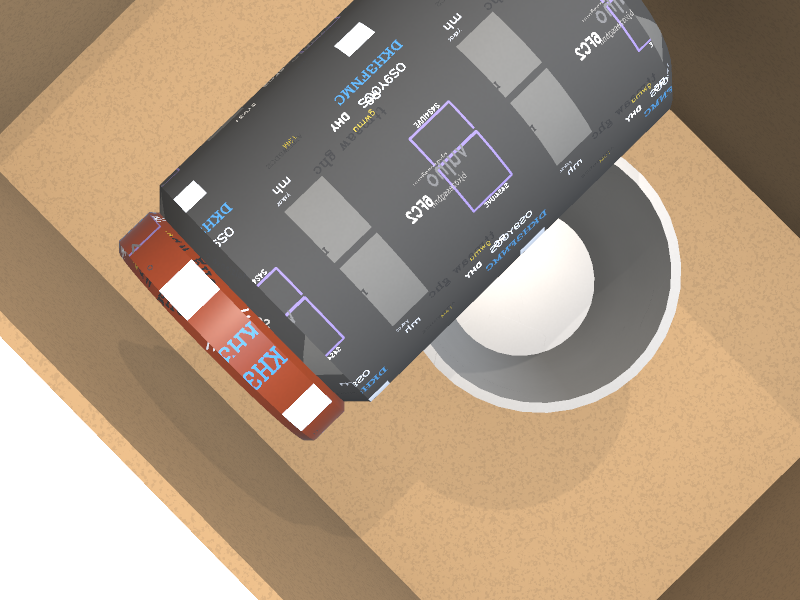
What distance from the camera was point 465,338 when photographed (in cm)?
47.0

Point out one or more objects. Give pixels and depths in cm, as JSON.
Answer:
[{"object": "jar", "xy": [391, 185], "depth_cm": 32.2}]

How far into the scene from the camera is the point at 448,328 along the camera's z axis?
45.4cm

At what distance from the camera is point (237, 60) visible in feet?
1.61

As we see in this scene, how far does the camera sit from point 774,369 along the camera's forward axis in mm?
485

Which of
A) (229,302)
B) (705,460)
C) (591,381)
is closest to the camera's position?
(229,302)

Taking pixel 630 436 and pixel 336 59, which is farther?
pixel 630 436

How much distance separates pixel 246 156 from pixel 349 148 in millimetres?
27

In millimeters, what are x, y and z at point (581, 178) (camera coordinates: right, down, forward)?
(48, -32, 348)

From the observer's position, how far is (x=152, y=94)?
1.610 ft

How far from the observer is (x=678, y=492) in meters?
0.48

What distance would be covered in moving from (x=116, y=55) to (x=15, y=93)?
41mm

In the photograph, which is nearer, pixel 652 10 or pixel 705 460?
pixel 652 10

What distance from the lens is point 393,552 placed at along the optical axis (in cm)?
48.5

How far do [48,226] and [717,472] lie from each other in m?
0.26

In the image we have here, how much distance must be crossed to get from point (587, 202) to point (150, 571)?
0.21 meters

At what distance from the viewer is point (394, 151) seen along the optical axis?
0.32 meters

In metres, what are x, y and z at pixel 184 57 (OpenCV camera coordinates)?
(-0.080, -0.090, 0.491)
